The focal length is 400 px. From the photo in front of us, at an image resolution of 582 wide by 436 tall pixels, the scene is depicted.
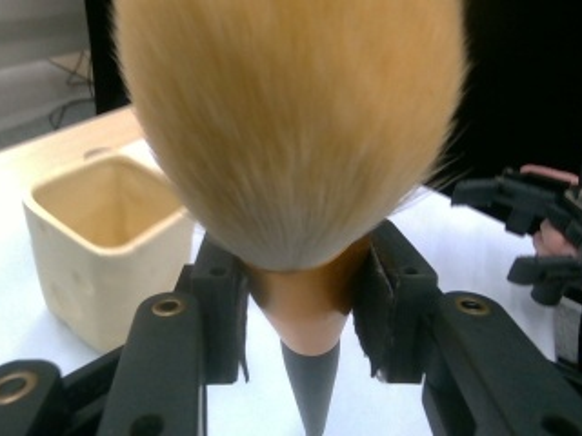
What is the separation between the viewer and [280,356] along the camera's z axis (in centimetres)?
30.4

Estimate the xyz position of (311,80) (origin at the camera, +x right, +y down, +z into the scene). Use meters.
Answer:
(0.002, -0.016, 0.048)

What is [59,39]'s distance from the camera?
1479 millimetres

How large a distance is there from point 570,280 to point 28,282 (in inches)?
15.63

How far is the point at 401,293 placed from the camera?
74 mm

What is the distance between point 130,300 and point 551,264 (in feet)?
0.92

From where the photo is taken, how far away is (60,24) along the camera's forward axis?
4.779ft

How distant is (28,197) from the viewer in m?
0.21

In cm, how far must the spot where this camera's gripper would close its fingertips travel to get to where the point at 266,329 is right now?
22.3

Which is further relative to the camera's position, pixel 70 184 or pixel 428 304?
pixel 70 184

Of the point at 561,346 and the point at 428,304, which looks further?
the point at 561,346

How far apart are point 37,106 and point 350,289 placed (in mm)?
1940

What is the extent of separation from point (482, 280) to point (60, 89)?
187.0cm

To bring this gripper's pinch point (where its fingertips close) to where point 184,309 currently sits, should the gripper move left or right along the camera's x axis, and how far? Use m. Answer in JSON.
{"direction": "left", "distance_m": 0.020}

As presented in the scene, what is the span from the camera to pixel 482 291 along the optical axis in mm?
427

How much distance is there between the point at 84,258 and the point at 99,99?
131.4 cm

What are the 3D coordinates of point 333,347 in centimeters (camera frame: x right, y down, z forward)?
(1.1, 3.4, 10.5)

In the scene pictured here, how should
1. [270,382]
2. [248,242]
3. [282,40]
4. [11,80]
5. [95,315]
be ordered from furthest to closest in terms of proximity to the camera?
[11,80] → [270,382] → [95,315] → [248,242] → [282,40]

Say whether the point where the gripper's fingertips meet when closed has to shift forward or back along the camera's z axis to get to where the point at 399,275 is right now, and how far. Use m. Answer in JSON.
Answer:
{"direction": "back", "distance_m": 0.040}

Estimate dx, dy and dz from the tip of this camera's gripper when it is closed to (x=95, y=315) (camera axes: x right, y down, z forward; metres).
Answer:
(-0.119, 0.051, 0.115)

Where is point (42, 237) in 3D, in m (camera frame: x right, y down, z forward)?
(-0.141, 0.011, 0.213)

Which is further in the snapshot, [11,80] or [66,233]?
[11,80]

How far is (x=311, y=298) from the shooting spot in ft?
0.28

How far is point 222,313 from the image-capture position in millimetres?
76

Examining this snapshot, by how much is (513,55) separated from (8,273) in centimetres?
71.6

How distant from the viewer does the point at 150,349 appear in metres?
0.06

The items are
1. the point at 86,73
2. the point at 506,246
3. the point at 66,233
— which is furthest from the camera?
the point at 86,73
